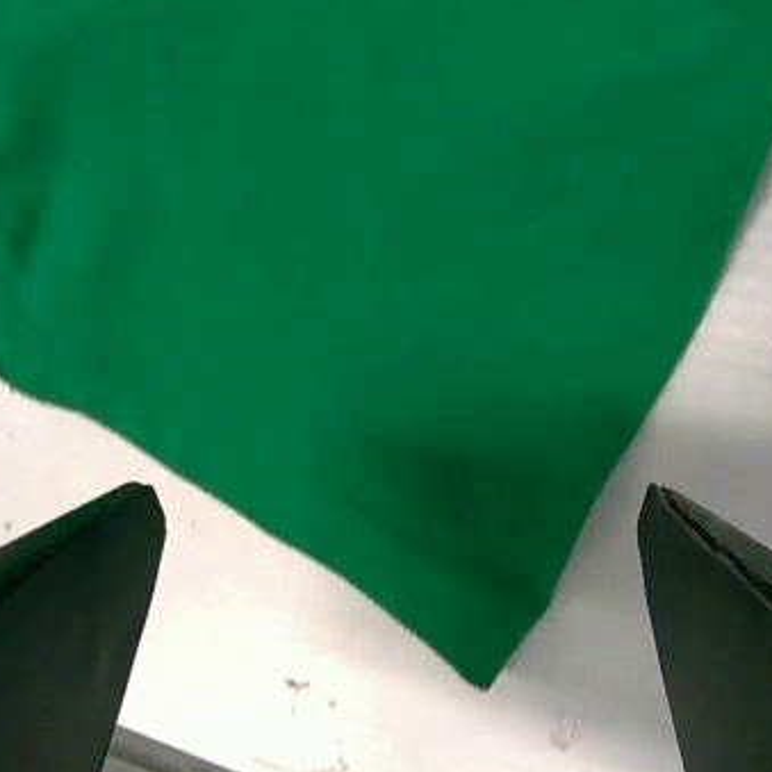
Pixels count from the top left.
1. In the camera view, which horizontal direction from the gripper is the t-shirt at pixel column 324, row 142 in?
Left.
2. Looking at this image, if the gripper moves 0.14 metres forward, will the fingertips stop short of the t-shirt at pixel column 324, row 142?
No.
